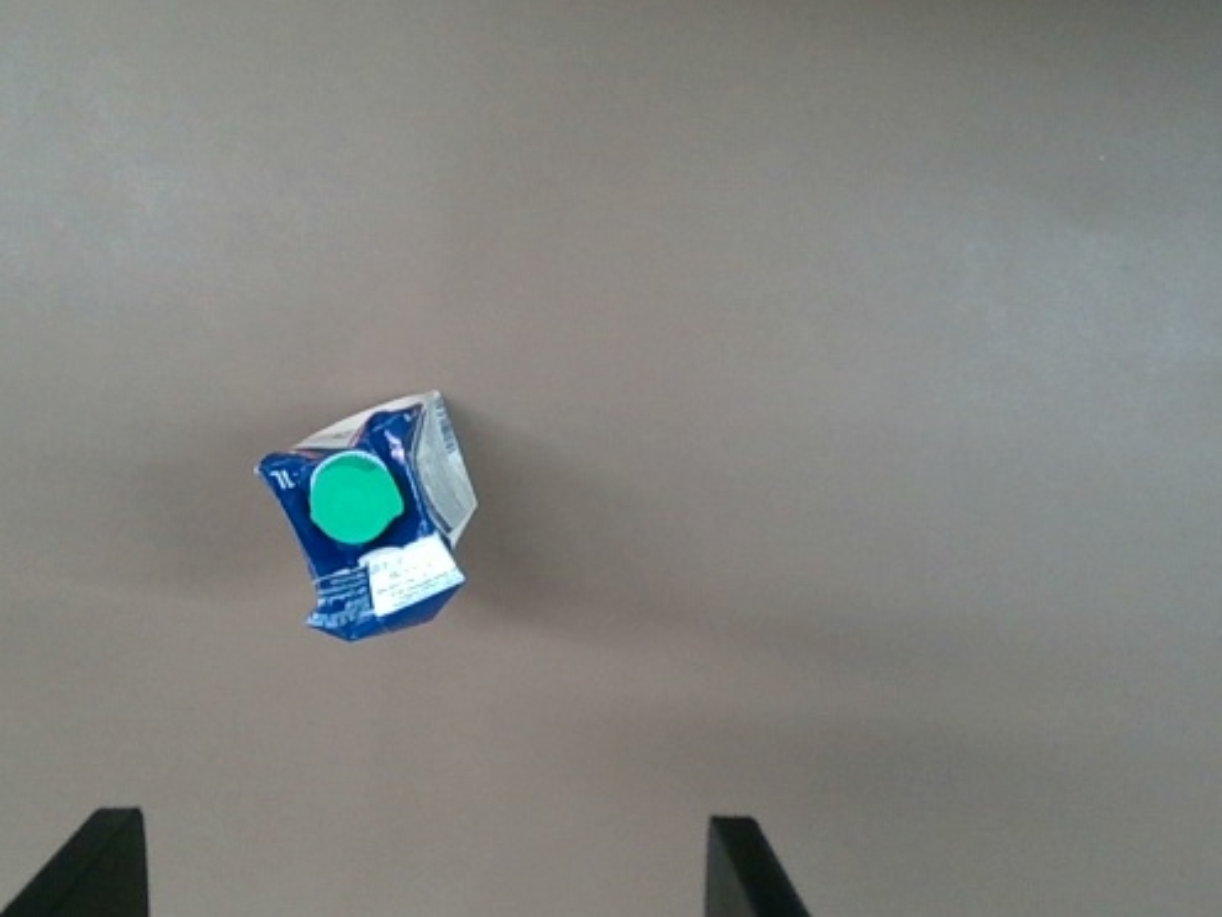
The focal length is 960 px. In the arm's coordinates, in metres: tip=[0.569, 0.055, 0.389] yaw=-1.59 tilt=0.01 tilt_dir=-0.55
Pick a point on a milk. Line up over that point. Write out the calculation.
Milk: pixel (365, 533)
Spot straight below the gripper: (471, 522)
Offset right in the image ≈ -0.034 m
Offset up in the image ≈ 0.025 m
Image right, in the arm's axes = (cos(yaw), sin(yaw)) = (cos(-1.59), sin(-1.59)) = (-0.019, -1.000)
Image up, in the arm's axes = (-sin(yaw), cos(yaw)) = (1.000, -0.019)
Move = offset right * image right + offset up * image up = -0.034 * (-0.019, -1.000) + 0.025 * (1.000, -0.019) = (0.026, 0.034) m
Goal = tip + move = (0.569, 0.055) + (0.026, 0.034) = (0.595, 0.089) m
Length of the move = sqrt(0.026^2 + 0.034^2) = 0.043 m
Already lined up (within 0.02 m)? 0.043 >= 0.02, so no
